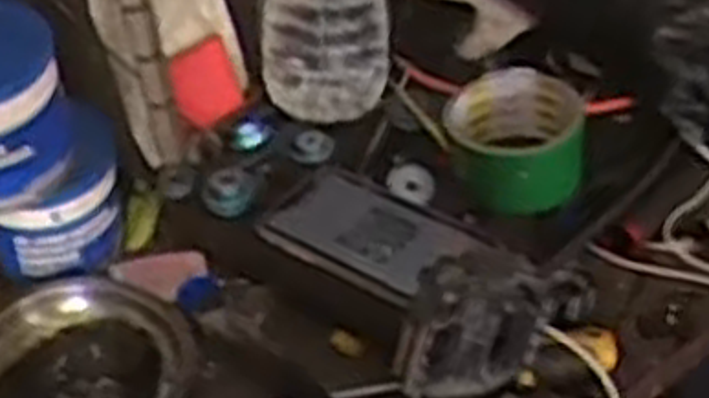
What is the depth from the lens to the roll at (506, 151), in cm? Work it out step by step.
Edges: (514, 67), (514, 217)
Actual size parallel to the image plane ≈ 9.9 cm
Size in pixels = 217 - 67 = 150 px
Focal length ≈ 1340 px
Depth = focal length * actual size / size in pixels = 1340 * 9.9 / 150 = 88.4 cm
